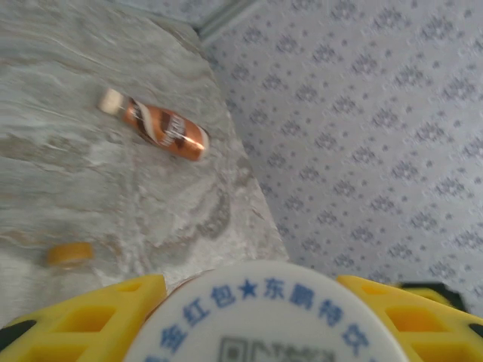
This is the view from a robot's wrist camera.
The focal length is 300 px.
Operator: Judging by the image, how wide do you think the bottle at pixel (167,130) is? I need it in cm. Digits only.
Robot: 5
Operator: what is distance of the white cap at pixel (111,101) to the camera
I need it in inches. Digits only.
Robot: 15
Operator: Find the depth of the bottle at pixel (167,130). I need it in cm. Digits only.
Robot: 43
